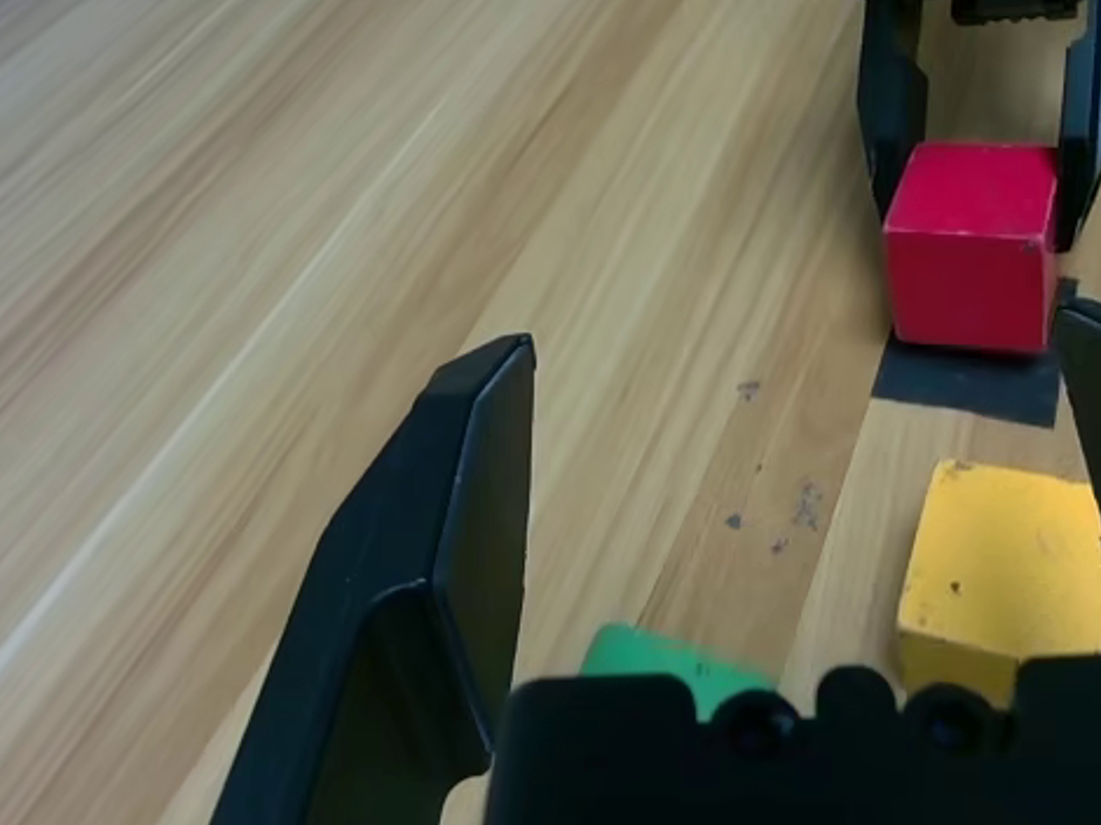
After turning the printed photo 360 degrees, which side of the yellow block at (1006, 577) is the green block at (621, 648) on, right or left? left
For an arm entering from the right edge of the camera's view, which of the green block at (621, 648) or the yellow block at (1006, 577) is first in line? the yellow block
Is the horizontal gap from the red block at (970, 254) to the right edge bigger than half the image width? no
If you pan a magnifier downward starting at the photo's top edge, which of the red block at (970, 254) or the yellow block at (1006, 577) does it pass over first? the red block
